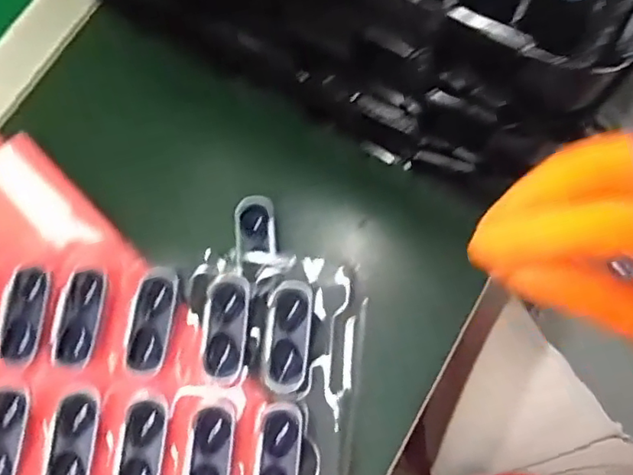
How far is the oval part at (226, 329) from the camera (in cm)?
33.4
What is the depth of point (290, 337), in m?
0.335
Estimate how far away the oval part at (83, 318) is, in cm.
33.4
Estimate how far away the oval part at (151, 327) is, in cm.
33.4
